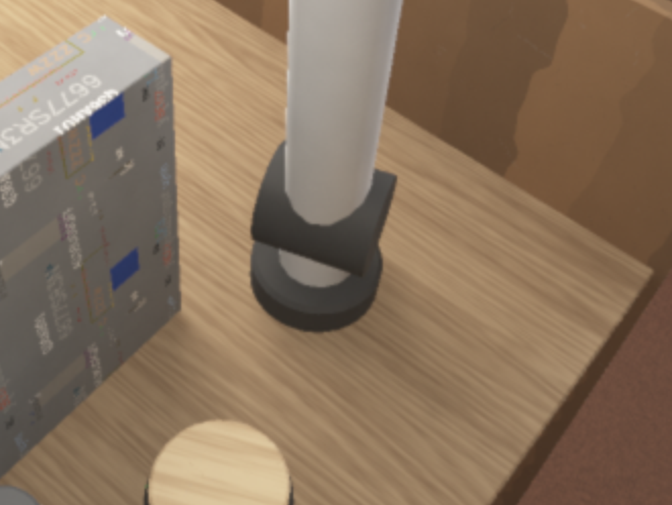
- sensor-to-spot at pixel <56, 351> distance: 60.4 cm
- the box at <21, 245> z distance from camera: 50.5 cm
- range to the spot at pixel <159, 277>: 67.2 cm
- distance from camera to the spot at pixel <62, 306>: 57.8 cm
- the spot at pixel <161, 424> distance from lens: 67.7 cm
- d(the spot at pixel <161, 424>, the box at <21, 245>): 22.1 cm
